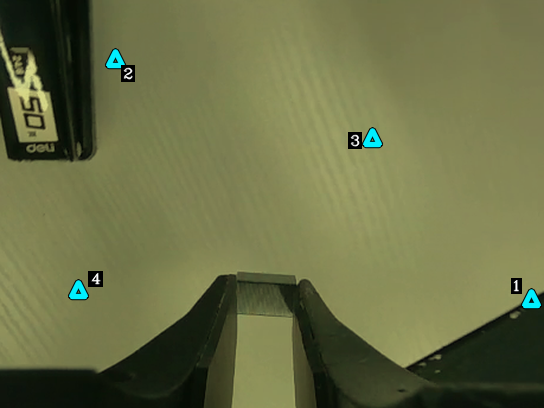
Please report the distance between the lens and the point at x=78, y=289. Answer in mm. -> 212
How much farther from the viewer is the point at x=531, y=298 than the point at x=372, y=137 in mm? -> 43
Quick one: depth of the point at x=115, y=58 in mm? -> 200
